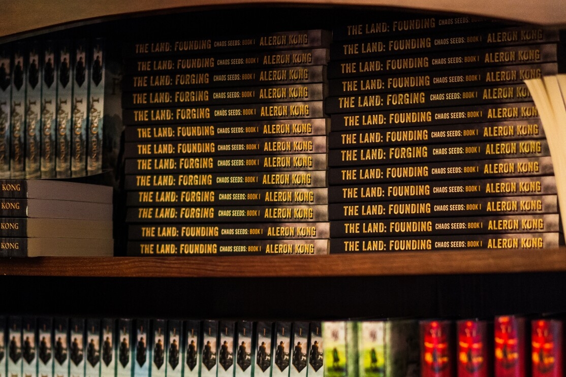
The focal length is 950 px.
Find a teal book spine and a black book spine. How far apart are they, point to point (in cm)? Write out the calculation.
Teal book spine: at (80, 109), depth ~ 109.9 cm
Black book spine: at (445, 60), depth ~ 102.2 cm
Difference across the image ~ 41.3 cm
Depth difference = 109.9 - 102.2 = 7.7 cm
Distance = sqrt(difference across the image**2 + depth difference**2) = sqrt(41.3**2 + 7.7**2) = 42.0 cm
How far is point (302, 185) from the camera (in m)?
1.038
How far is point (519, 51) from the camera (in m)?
1.003
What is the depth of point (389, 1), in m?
0.934
